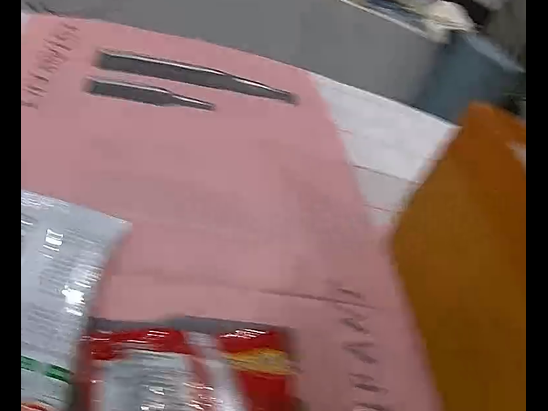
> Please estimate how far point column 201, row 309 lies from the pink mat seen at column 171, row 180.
Around 94 mm
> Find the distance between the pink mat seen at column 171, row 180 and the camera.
Around 286 mm
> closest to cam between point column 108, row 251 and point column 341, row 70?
Point column 108, row 251
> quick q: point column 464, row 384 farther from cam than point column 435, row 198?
No
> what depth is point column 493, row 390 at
Around 195 mm
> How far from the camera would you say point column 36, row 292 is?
Around 186 mm
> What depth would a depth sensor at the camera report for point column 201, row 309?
Around 222 mm
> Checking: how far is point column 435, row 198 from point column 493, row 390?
Around 115 mm
